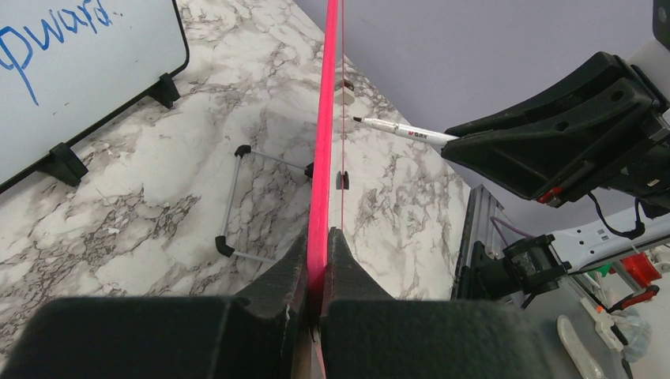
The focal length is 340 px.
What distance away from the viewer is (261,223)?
41.0 centimetres

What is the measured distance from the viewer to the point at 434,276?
56.5cm

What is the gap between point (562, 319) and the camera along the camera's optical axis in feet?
2.395

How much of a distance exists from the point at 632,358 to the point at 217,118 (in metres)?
1.123

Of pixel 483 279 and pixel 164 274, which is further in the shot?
pixel 483 279

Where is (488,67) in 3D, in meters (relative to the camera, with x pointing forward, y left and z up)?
(0.725, -0.321, 0.269)

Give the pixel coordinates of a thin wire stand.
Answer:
(230, 201)

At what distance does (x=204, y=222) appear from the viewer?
365mm

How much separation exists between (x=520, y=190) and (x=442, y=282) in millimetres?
335

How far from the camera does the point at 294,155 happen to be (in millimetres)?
505

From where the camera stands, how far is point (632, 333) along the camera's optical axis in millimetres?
895

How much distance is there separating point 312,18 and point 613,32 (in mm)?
603

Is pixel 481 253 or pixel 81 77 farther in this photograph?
pixel 481 253

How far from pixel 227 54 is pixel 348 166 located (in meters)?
0.261

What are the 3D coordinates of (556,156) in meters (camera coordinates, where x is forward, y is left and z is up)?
(0.243, -0.156, 0.026)

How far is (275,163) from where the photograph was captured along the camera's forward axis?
1.557 feet

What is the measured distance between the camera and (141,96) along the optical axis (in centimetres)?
37.2

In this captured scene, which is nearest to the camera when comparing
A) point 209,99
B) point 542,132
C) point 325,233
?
point 325,233
